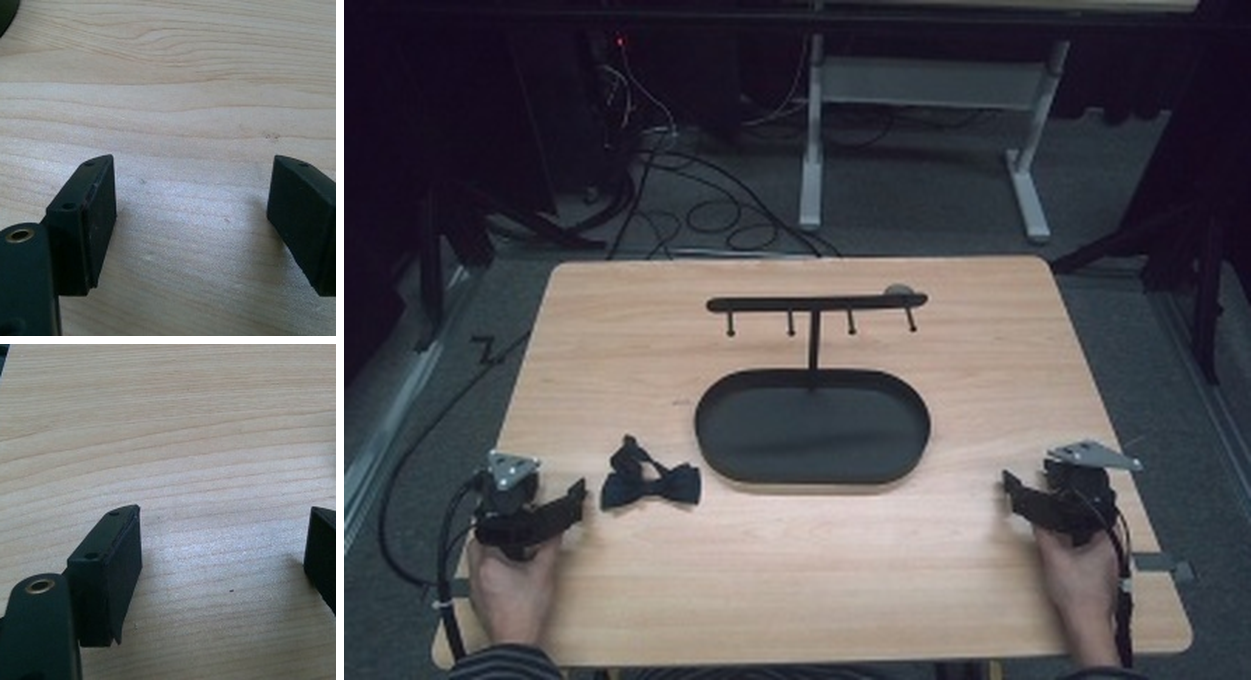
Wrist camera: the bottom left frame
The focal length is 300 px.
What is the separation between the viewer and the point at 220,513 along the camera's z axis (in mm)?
115

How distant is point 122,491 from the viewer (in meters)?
0.12

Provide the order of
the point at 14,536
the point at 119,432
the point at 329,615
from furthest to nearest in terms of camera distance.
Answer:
the point at 119,432 > the point at 14,536 > the point at 329,615

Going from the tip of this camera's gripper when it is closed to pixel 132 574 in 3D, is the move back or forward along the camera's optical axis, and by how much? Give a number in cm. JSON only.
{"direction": "back", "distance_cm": 2.7}

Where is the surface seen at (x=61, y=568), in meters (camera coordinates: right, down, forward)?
(-0.037, 0.020, 0.110)

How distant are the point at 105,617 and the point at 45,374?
14.4 cm

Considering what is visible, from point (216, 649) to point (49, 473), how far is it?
0.09 m

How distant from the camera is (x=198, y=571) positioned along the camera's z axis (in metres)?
0.10

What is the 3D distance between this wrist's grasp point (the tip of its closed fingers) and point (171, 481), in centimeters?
2.9

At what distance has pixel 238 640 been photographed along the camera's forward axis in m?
0.09

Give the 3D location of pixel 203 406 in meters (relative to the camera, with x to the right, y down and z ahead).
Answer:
(0.017, -0.051, 0.145)

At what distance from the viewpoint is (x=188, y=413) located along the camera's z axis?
143 millimetres

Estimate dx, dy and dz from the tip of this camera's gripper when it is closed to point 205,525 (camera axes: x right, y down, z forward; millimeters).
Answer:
(-6, -2, 3)

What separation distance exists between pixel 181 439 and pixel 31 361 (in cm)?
10.0

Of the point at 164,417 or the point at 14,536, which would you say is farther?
the point at 164,417

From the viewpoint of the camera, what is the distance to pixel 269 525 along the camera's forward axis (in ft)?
0.37

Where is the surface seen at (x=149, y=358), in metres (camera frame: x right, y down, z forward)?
(-0.010, -0.084, 0.166)

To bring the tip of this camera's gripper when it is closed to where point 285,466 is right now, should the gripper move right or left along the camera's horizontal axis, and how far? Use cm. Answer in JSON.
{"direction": "right", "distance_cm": 2.9}

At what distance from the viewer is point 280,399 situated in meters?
0.14

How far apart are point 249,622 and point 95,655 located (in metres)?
0.05

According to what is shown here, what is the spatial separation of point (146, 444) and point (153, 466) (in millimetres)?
13

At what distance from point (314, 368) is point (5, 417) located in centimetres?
15.8

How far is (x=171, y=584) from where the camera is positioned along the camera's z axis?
0.340ft

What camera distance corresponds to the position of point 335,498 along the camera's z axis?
0.12 metres

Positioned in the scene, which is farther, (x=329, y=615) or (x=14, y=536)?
(x=14, y=536)

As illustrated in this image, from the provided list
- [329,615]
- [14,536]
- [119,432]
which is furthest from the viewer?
[119,432]
